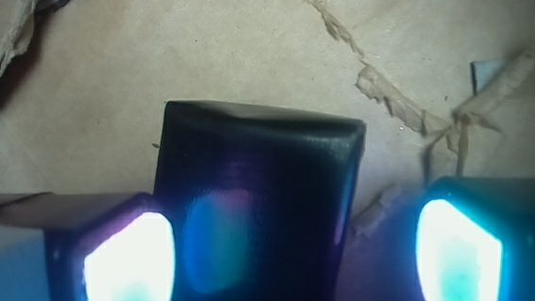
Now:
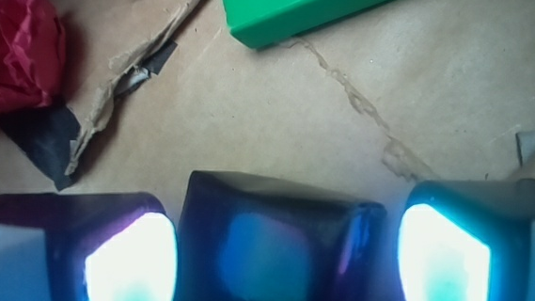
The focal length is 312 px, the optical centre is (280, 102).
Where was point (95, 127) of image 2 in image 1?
[15, 49]
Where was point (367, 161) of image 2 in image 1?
[342, 86]
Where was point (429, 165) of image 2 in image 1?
[398, 88]
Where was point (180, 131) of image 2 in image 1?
[129, 55]
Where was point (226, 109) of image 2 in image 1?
[187, 31]
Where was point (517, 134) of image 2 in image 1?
[472, 63]
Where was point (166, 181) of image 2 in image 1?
[113, 112]
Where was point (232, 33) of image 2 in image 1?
out of view
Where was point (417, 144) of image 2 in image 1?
[389, 70]
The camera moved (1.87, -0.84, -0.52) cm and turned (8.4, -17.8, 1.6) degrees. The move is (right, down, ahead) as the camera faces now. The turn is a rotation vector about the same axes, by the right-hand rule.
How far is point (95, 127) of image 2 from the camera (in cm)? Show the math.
In image 1: (15, 49)
Lens distortion: too large to triangulate
Estimated depth ≈ 10.6 cm
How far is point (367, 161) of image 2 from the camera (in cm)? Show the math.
In image 1: (342, 86)
Lens distortion: small
With the camera's turn undone = (342, 86) rotated by (-8.4, 17.8, -1.6) degrees = (454, 130)
Parallax in x = 454 − 367 = 87 px
Pixels from centre = 454 − 280 = 174 px
Depth = (focal length × move right − pixels from centre × move ahead) ÷ parallax = (312 × 1.87 − 174 × (-0.52)) ÷ 87 = (583.44 − (-90.48)) ÷ 87 = 673.92 ÷ 87 = 7.7 cm
